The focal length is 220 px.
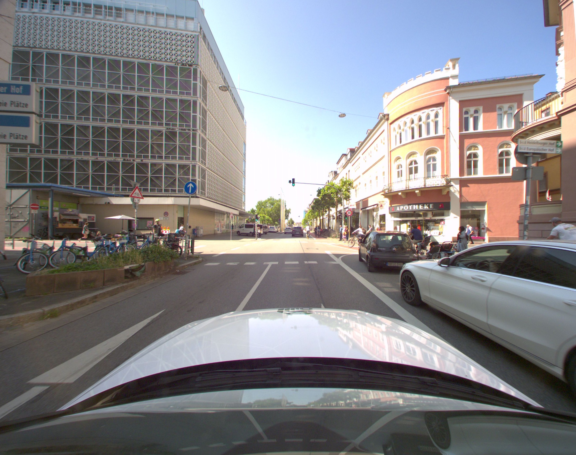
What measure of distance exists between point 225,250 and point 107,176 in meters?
23.2

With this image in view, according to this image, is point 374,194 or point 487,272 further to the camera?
point 374,194

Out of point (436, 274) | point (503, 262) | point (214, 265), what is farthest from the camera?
point (214, 265)

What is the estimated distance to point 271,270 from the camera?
7764mm

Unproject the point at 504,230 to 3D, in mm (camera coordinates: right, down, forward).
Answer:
(18310, 349, 18571)

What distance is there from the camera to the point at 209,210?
33.9 m

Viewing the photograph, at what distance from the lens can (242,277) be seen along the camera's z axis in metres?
6.88

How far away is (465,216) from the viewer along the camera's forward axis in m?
23.7

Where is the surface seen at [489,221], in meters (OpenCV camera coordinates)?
(17.22, -0.44, 18.81)

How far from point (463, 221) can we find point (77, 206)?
132 ft

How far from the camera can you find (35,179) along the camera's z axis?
25.5 metres

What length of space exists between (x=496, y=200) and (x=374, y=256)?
62.8ft

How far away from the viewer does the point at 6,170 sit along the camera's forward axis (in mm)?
9758

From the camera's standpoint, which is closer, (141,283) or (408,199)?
(141,283)

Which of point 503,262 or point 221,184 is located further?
point 221,184

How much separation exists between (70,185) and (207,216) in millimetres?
16027

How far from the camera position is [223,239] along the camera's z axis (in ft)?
86.4

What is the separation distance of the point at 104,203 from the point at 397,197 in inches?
1270

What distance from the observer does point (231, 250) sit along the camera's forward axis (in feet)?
46.0

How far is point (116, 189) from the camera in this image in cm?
2668

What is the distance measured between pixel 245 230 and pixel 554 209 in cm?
3046

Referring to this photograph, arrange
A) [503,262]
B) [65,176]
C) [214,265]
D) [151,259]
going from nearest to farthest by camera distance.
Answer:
[503,262], [151,259], [214,265], [65,176]

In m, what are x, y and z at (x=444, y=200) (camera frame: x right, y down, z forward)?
(13.82, -2.34, 19.53)
